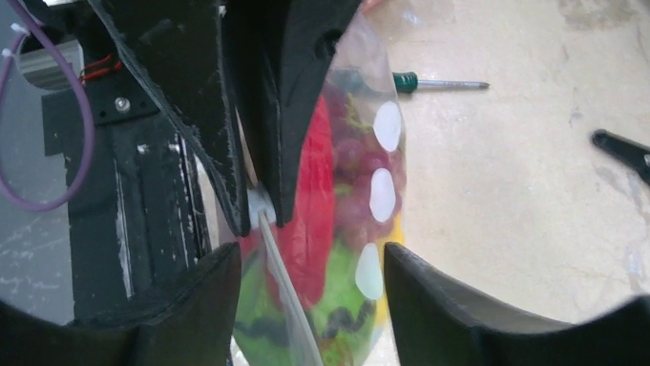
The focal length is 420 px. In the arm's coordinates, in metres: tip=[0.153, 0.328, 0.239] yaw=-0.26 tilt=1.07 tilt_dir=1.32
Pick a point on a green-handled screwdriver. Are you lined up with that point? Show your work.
Green-handled screwdriver: pixel (435, 84)
Where the gripper would land if it went straight down: (312, 256)
Gap right in the image: about 0.120 m
Gap up in the image: about 0.180 m
Image right, in the arm's axes = (cos(yaw), sin(yaw)) = (cos(-0.26), sin(-0.26)) = (0.966, -0.257)
Image up, in the arm's axes = (-sin(yaw), cos(yaw)) = (0.257, 0.966)
Move = gap right * image right + gap up * image up = 0.120 * (0.966, -0.257) + 0.180 * (0.257, 0.966) = (0.162, 0.143) m
Goal = tip + move = (0.153, 0.328) + (0.162, 0.143) = (0.315, 0.471) m
Distance to move = sqrt(0.162^2 + 0.143^2) = 0.216 m
Lined up (within 0.02 m)? 0.216 >= 0.02, so no
